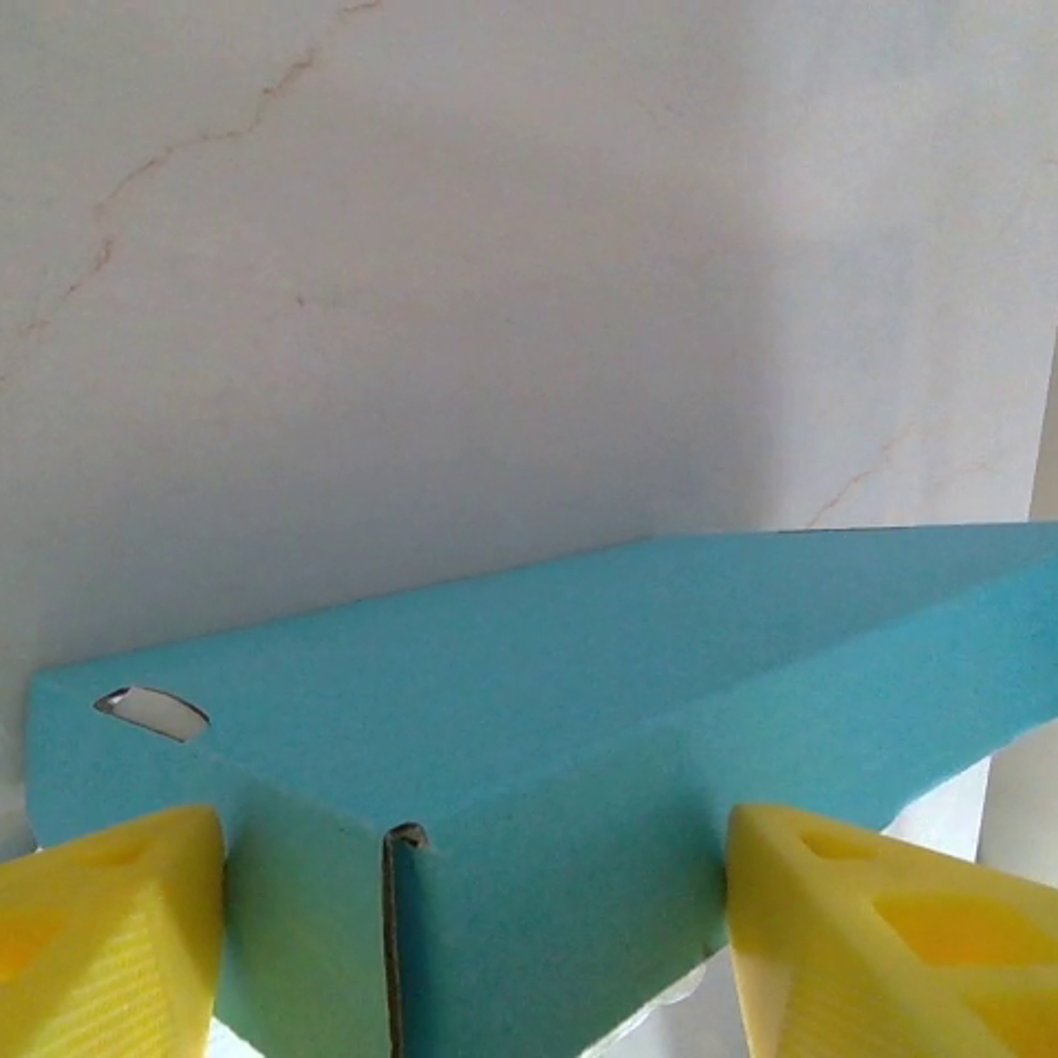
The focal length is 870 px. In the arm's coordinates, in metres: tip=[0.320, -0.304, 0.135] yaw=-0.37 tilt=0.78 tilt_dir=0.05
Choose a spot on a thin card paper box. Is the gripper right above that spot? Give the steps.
Thin card paper box: at (474, 781)
Spot straight below the gripper: (474, 850)
Error right in the image ≈ -0.003 m
Error up in the image ≈ 0.010 m
Image right, in the arm's axes = (cos(yaw), sin(yaw)) = (cos(-0.37), sin(-0.37)) = (0.932, -0.362)
Image up, in the arm's axes = (-sin(yaw), cos(yaw)) = (0.362, 0.932)
Move = error right * image right + error up * image up = -0.003 * (0.932, -0.362) + 0.010 * (0.362, 0.932) = (0.001, 0.010) m
Target = tip + move = (0.320, -0.304) + (0.001, 0.010) = (0.321, -0.294) m
Distance to move = sqrt(0.001^2 + 0.010^2) = 0.010 m
Lined up (within 0.02 m)? 0.010 < 0.02, so yes
